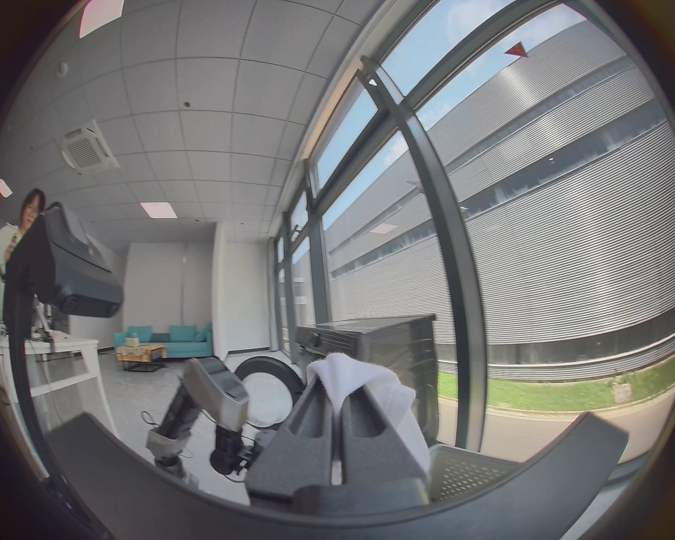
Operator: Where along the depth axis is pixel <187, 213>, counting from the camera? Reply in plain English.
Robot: From the lens, pixel <187, 213> is about 3.19m away.
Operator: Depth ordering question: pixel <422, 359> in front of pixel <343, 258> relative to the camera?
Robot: Yes
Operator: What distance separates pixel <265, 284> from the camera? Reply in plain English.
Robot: From where the picture was taken, pixel <265, 284> is about 5.26m away.
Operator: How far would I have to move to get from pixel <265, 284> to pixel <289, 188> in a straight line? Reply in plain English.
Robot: The actual distance between pixel <265, 284> and pixel <289, 188> is close to 3.20m.
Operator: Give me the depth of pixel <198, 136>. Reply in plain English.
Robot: The z-distance from the camera to pixel <198, 136> is 1.64m.
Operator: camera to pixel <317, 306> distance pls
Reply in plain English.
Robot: From the lens, pixel <317, 306> is about 1.99m away.
